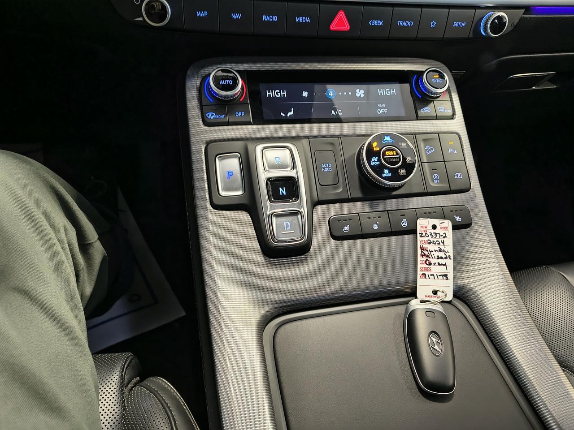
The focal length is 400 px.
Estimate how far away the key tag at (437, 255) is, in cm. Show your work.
Opposite edges: (435, 219), (435, 301)
Physical size ≈ 7.7 cm
Size in the image = 301 - 219 = 82 px
Distance from the camera = focal length × physical size / size in the image = 400 × 7.7 / 82 = 37.6 cm
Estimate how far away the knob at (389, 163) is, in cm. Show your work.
Opposite edges: (360, 160), (417, 160)
Physical size ≈ 5.4 cm
Size in the image = 417 - 360 = 57 px
Distance from the camera = focal length × physical size / size in the image = 400 × 5.4 / 57 = 37.9 cm
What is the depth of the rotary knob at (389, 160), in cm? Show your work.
Opposite edges: (360, 160), (418, 160)
Physical size ≈ 5.4 cm
Size in the image = 418 - 360 = 58 px
Distance from the camera = focal length × physical size / size in the image = 400 × 5.4 / 58 = 37.2 cm
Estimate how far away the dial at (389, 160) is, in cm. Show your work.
Opposite edges: (360, 160), (418, 160)
Physical size ≈ 5.4 cm
Size in the image = 418 - 360 = 58 px
Distance from the camera = focal length × physical size / size in the image = 400 × 5.4 / 58 = 37.2 cm
